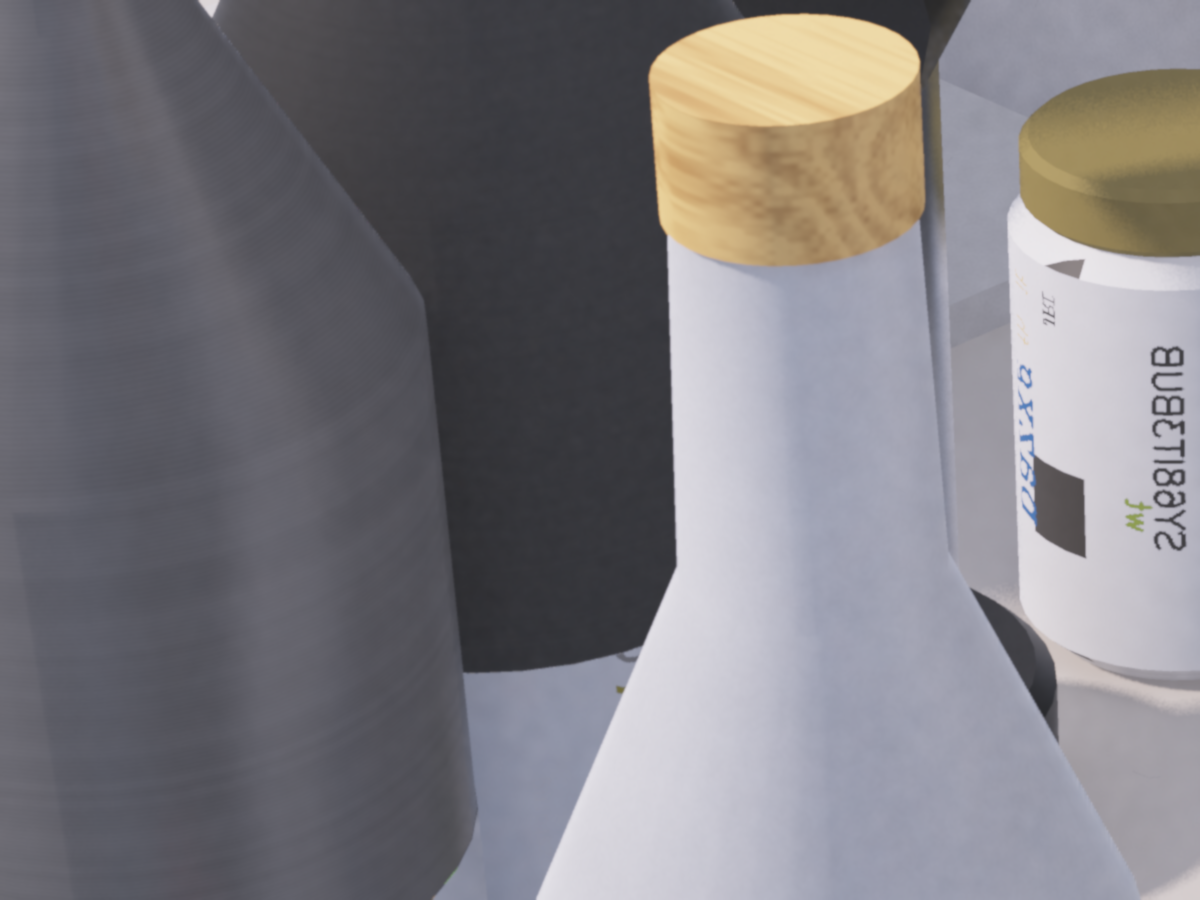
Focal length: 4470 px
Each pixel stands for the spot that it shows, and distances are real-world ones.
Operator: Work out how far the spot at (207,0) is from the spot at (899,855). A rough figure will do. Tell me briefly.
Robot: Looks like 824 millimetres.
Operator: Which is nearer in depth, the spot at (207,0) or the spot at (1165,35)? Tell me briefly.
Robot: The spot at (1165,35), it seems.
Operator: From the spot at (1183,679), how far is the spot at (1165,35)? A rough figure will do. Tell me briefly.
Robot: Somewhere around 226 millimetres.
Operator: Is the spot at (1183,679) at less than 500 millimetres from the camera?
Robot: no
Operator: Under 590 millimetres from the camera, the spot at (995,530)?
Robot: no
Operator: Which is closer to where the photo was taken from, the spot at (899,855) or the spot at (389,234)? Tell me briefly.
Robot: Should be the spot at (899,855).
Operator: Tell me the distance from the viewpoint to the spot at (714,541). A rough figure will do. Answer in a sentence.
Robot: The spot at (714,541) sits about 513 millimetres away.
